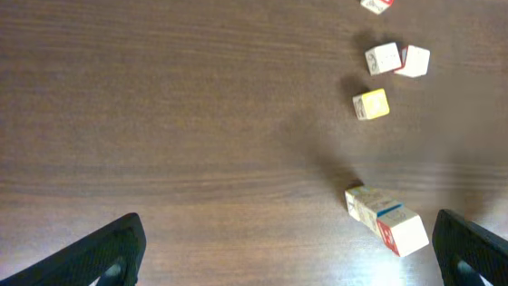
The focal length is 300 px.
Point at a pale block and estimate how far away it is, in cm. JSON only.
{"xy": [384, 60], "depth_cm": 36.2}
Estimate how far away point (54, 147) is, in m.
0.321
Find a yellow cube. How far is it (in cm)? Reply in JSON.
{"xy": [372, 105], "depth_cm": 35.7}
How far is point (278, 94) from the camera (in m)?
0.367
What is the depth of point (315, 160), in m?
0.373
